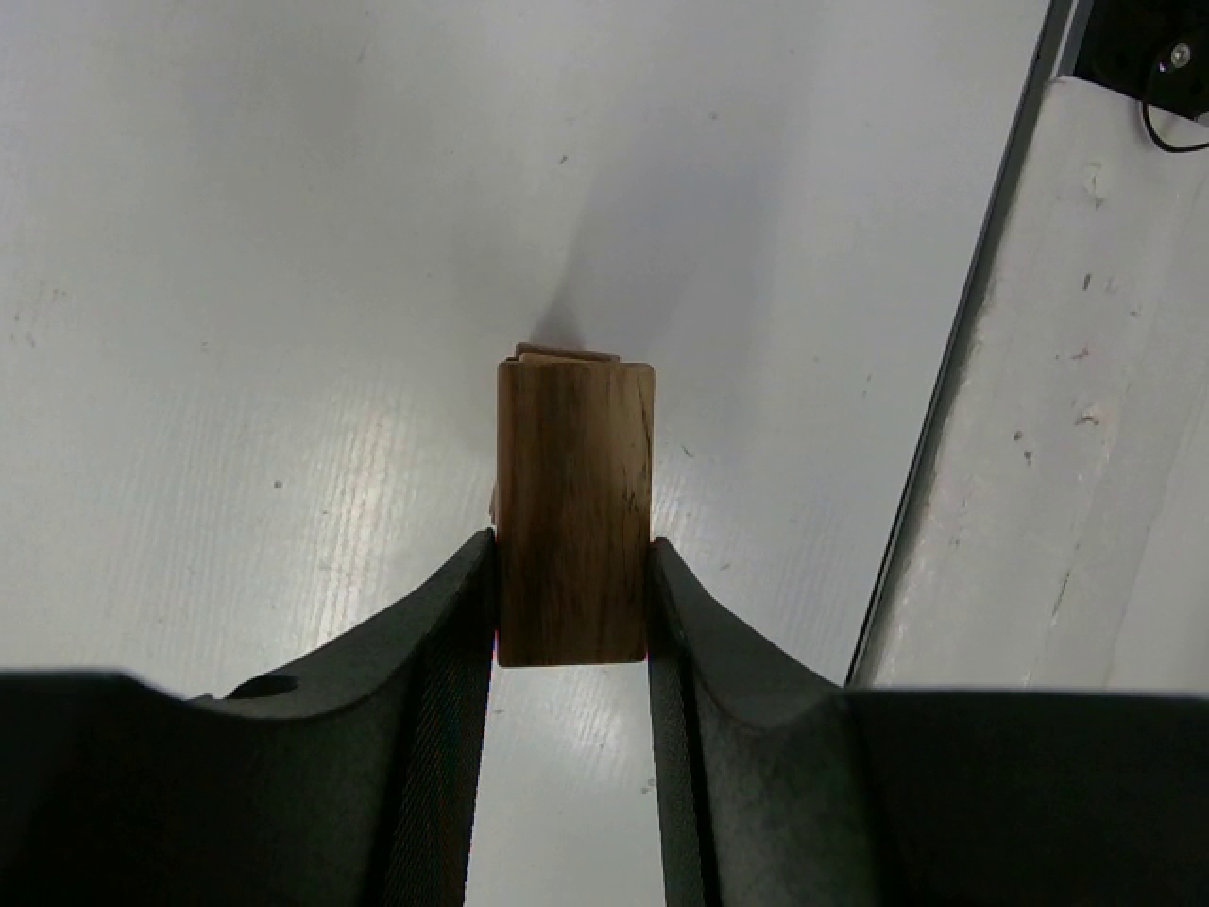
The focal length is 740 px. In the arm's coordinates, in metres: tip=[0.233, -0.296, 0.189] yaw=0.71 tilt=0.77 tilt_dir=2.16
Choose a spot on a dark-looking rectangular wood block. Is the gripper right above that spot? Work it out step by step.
Dark-looking rectangular wood block: at (573, 454)
Going straight down, the gripper lands at: (572, 546)
Offset right in the image ~ 0.000 m
Offset up in the image ~ 0.020 m
Image right, in the arm's axes = (cos(yaw), sin(yaw)) = (cos(0.71), sin(0.71)) = (0.758, 0.652)
Image up, in the arm's axes = (-sin(yaw), cos(yaw)) = (-0.652, 0.758)
Move = offset right * image right + offset up * image up = 0.000 * (0.758, 0.652) + 0.020 * (-0.652, 0.758) = (-0.013, 0.015) m
New position = tip + move = (0.233, -0.296) + (-0.013, 0.015) = (0.220, -0.281) m
Distance to move = sqrt((-0.013)**2 + 0.015**2) = 0.01985 m
Lined up (within 0.02 m)? 0.01985 < 0.02, so yes
